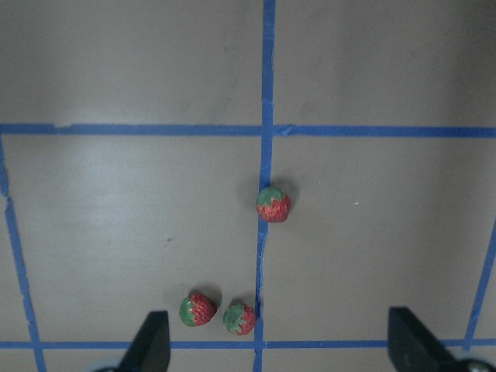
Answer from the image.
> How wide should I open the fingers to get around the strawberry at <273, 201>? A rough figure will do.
approximately 3 cm
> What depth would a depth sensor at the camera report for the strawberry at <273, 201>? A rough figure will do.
approximately 32 cm
